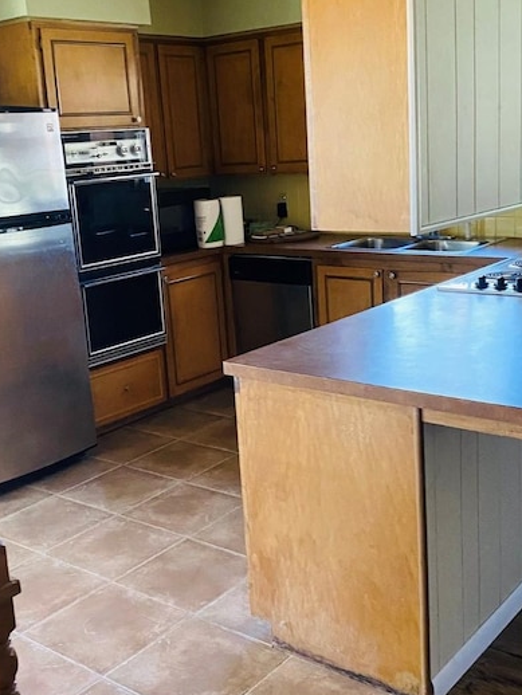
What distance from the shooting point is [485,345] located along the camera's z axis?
7.88 feet

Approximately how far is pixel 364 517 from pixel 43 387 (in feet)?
7.08

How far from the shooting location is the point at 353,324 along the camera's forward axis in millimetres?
2776

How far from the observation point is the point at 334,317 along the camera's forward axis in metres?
4.77

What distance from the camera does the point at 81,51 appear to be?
14.1 ft

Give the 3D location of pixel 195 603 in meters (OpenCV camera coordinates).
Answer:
(-0.22, 0.85, 2.89)

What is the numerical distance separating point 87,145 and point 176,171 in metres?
0.98

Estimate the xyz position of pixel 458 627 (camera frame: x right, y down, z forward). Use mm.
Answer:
(540, 766, 2391)

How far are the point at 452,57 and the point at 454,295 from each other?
121 centimetres

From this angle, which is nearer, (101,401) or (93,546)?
(93,546)

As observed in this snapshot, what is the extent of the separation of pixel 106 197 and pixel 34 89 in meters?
0.61

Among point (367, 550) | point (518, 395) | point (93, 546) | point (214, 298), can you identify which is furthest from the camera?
point (214, 298)

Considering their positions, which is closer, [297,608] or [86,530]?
[297,608]

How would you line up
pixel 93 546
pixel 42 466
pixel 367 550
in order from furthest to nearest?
1. pixel 42 466
2. pixel 93 546
3. pixel 367 550

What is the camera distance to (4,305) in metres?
3.78

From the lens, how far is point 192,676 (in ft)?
8.22

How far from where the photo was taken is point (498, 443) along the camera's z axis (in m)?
2.49

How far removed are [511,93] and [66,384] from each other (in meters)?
2.55

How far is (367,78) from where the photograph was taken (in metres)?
1.99

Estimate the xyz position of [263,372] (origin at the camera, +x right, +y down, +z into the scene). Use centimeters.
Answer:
(1, 7, 232)

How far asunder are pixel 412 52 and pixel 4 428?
2.66 meters

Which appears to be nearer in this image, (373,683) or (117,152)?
(373,683)

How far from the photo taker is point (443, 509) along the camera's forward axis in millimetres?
2266
